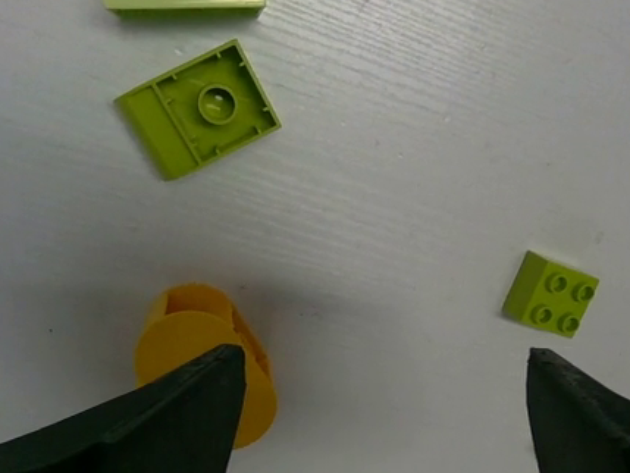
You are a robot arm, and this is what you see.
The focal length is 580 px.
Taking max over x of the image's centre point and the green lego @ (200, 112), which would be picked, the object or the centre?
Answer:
the centre
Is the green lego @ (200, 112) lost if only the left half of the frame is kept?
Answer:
no
